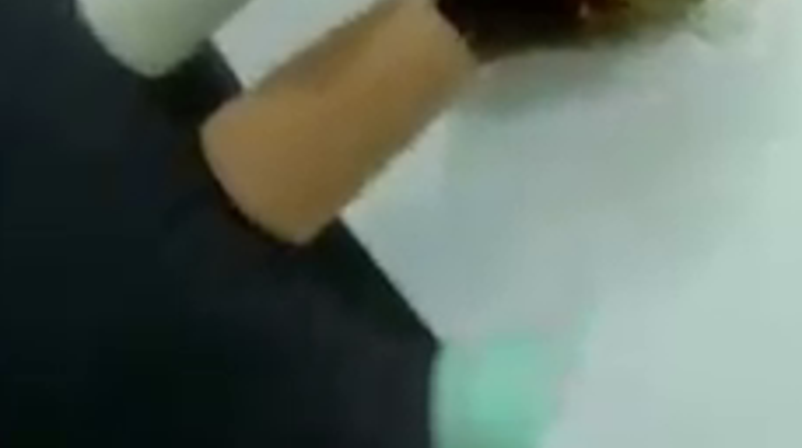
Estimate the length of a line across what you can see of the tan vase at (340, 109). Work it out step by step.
Real size ≈ 7.2 cm
Edge pixels: (292, 61), (391, 160)
Size in the image = √((391 - 292)² + (160 - 61)²) = 140 px
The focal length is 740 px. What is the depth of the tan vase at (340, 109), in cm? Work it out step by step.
Depth = focal length × real size / size in the image = 740 × 7.2 / 140 = 38.1 cm
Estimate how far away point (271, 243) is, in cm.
37.1
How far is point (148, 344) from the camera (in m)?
0.219
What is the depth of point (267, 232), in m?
0.370
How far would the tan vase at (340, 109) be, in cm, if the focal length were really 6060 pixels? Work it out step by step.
Depth = focal length × real size / size in the image = 6060 × 7.2 / 140 = 311.7 cm
